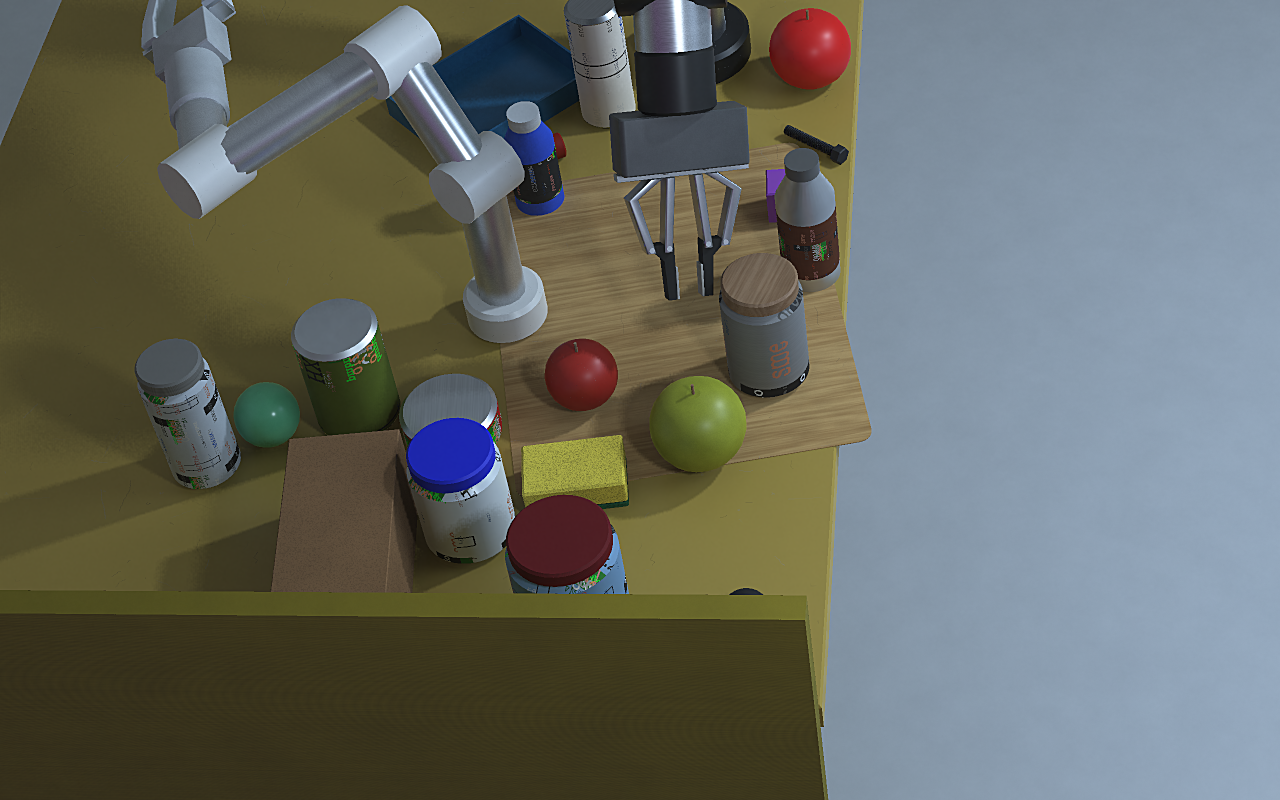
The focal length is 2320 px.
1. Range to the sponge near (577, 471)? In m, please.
around 1.92 metres
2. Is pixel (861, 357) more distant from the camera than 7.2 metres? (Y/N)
N
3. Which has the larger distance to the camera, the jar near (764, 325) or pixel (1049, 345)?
pixel (1049, 345)
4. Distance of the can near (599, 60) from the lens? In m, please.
around 2.19 metres
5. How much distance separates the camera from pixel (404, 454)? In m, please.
around 1.91 metres
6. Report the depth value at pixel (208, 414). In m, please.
around 1.94 metres
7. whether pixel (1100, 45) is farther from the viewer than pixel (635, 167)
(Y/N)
Y
